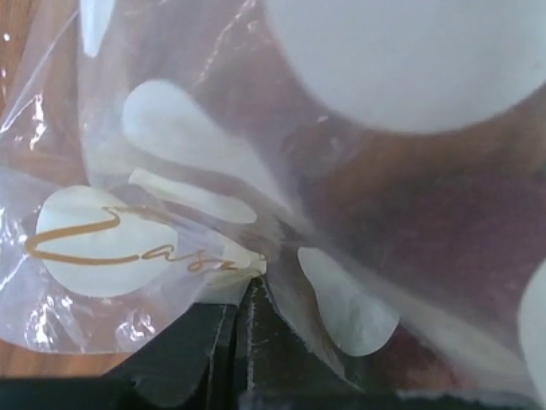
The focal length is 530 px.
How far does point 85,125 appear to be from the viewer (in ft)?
0.449

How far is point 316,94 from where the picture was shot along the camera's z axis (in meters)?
0.127

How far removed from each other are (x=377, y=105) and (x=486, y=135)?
2.8cm

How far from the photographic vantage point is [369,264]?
0.147 metres

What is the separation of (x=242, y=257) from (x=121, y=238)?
0.111ft

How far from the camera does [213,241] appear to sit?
134 mm

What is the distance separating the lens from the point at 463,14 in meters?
0.115

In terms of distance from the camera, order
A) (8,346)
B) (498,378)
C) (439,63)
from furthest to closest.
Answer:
(8,346) > (498,378) > (439,63)

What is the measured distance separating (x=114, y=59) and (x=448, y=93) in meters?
0.081

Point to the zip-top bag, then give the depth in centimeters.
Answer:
(236, 104), 13.0 centimeters

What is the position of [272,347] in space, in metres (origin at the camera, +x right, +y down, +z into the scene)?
(0.000, 0.024, 0.088)

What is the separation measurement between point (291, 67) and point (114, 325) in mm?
95

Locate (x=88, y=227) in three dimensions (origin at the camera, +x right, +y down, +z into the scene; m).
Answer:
(-0.050, 0.006, 0.143)

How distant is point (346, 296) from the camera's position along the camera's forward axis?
0.148 metres

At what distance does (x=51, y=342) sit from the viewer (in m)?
0.172

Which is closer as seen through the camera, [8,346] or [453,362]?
[453,362]

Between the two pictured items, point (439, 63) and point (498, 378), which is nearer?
point (439, 63)

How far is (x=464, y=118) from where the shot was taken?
0.415 ft
